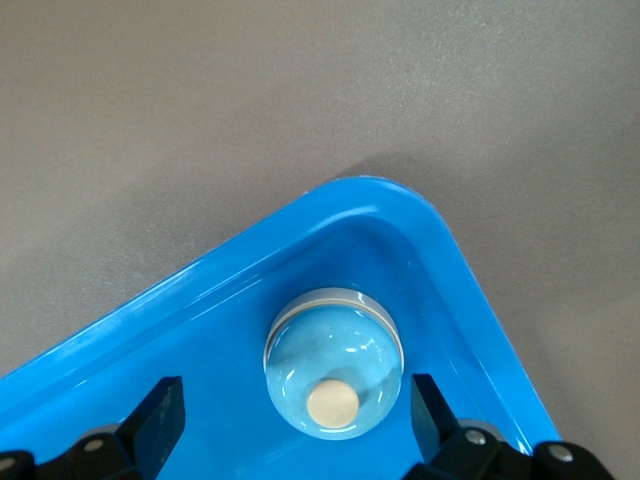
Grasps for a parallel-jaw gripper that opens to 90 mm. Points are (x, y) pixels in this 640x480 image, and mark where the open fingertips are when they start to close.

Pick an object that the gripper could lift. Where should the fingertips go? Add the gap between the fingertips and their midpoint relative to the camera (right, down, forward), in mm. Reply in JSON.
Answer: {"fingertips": [[240, 349], [426, 359]], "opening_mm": 83, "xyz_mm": [5, 50, 172]}

